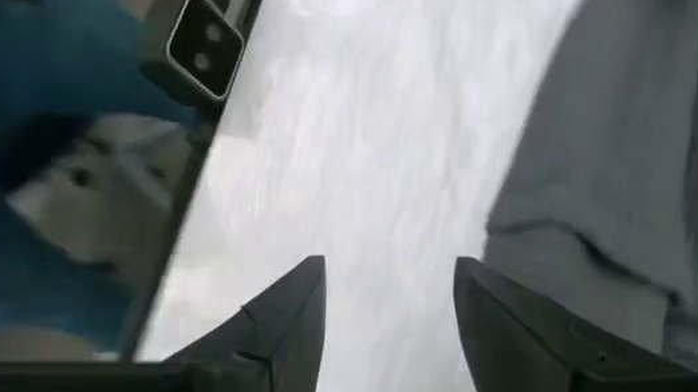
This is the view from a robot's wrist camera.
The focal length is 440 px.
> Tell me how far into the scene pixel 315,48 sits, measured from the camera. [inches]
9.1 in.
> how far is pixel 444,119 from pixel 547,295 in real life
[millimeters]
84 mm.
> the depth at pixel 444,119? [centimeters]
19.1 cm.
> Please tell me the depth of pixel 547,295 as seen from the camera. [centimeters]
15.1 cm.
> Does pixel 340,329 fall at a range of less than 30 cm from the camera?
Yes.
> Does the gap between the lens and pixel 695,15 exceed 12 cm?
Yes.
